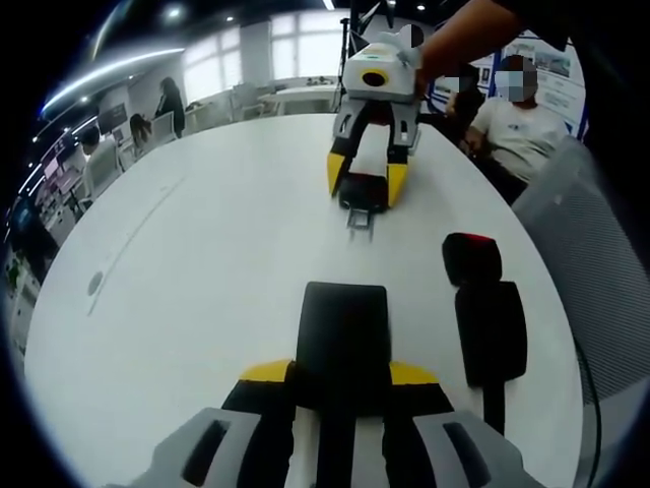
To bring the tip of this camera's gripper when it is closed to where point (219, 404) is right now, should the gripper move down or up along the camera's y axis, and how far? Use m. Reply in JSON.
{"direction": "down", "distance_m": 0.036}

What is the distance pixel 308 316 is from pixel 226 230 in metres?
0.159

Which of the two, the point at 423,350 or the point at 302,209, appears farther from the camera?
the point at 302,209

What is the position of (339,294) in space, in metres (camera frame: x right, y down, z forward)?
(0.003, 0.019, 0.118)

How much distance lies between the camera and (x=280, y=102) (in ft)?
5.732

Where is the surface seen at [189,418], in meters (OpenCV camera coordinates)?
(-0.100, 0.108, 0.091)

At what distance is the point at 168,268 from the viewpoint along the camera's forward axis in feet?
0.581

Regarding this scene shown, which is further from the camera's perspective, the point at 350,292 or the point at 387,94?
the point at 387,94

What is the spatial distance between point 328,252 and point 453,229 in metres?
0.145

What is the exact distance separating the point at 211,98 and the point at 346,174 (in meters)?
4.404

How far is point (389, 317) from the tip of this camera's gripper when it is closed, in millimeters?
52

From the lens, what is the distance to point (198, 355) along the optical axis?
124 mm

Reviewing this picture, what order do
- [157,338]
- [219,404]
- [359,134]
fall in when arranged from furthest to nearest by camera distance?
[359,134], [157,338], [219,404]

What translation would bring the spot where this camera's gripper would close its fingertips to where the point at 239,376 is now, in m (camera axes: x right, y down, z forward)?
(-0.067, 0.019, 0.002)

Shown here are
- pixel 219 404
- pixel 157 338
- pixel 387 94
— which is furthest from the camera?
pixel 387 94

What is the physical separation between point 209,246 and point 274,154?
244mm

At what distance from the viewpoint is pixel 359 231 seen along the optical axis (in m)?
0.210

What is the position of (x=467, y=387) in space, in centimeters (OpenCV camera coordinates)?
(9.3, 8.9, 10.9)

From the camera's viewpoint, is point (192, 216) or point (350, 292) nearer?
point (350, 292)

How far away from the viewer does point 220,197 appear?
0.259m

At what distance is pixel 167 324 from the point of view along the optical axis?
0.450 ft

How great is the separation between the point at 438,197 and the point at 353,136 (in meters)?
0.137

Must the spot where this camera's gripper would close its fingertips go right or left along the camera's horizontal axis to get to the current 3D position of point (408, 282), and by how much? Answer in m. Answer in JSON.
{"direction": "right", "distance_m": 0.058}

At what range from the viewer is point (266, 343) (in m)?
0.136

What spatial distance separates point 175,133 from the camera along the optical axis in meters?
1.881

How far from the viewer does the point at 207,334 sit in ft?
0.447

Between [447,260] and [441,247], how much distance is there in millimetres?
33
